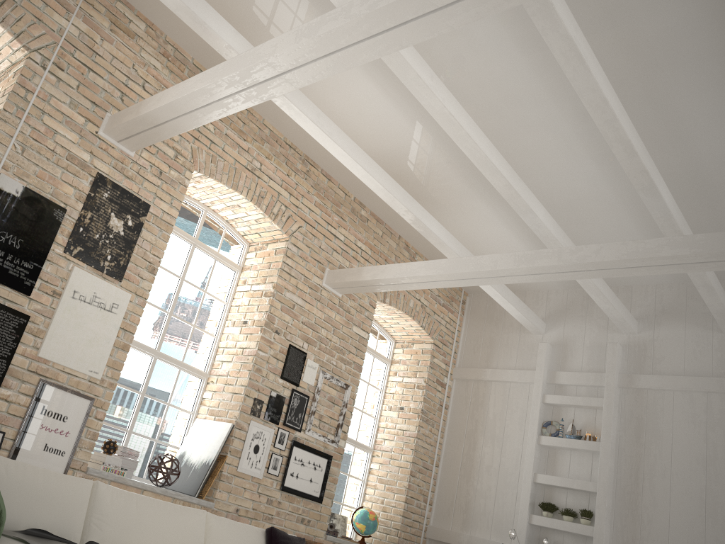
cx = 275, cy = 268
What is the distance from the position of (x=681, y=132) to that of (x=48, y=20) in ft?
17.9

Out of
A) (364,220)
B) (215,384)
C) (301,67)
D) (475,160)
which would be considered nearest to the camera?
(301,67)

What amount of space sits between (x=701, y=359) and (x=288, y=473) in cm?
495

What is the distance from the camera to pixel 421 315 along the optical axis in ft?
29.0

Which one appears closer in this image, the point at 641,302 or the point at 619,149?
the point at 619,149

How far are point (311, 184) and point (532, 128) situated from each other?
250cm

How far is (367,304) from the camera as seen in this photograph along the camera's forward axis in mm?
8004

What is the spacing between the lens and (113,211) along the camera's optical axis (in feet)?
18.1

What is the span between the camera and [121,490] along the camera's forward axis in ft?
13.1

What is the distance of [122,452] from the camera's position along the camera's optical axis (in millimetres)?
5720

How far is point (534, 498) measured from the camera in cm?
782

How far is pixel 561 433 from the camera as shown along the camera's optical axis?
7900mm

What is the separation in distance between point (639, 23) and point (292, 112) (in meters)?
2.71

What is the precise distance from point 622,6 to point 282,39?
251 cm

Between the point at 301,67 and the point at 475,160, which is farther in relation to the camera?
the point at 475,160

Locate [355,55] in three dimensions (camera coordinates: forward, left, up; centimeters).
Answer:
(380, -48, 128)

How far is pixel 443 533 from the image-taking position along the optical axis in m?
8.36

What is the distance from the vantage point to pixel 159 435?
6.49m

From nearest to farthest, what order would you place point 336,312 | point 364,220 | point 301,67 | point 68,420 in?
point 301,67 < point 68,420 < point 336,312 < point 364,220

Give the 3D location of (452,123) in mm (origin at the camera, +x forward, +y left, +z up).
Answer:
(5093, -1430, 1171)

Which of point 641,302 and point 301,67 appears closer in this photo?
point 301,67

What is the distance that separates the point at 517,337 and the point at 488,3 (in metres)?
6.64

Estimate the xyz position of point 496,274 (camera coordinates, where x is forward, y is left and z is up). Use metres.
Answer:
(6.00, -2.10, -0.05)
